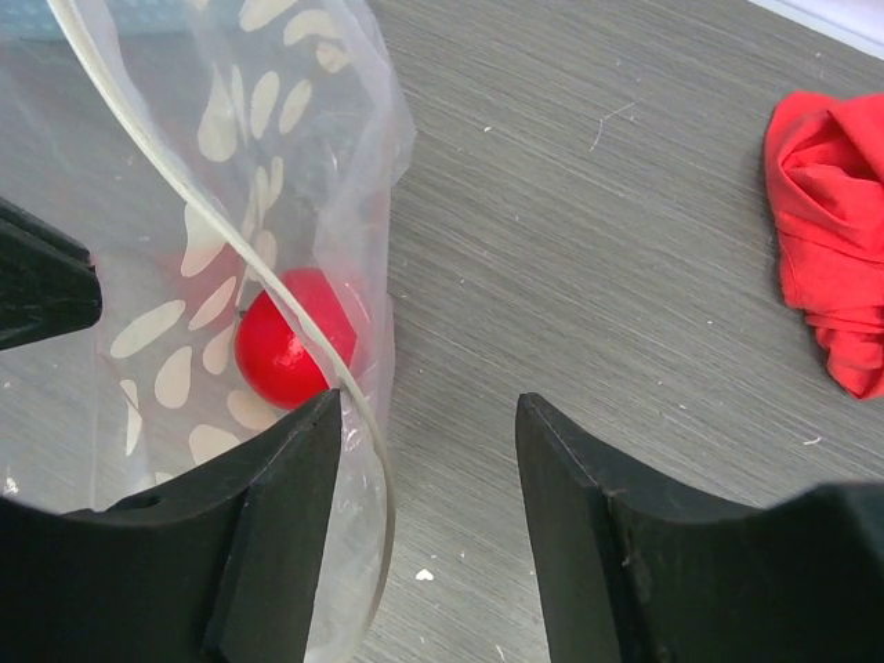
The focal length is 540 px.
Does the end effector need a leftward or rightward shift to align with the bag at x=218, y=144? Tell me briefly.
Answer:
Left.
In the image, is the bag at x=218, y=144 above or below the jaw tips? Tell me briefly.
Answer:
In the image, the bag at x=218, y=144 is above the jaw tips.
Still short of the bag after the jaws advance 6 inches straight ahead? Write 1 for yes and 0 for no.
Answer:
1
